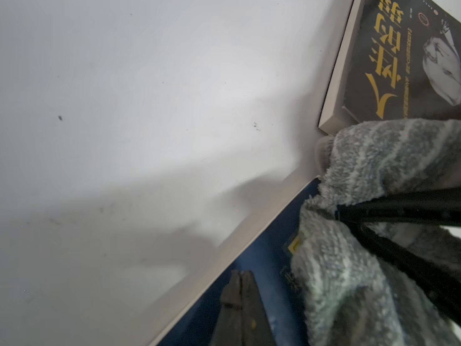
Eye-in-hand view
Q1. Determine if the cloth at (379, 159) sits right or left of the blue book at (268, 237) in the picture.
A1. right

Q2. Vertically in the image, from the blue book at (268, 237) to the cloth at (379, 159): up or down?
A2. up

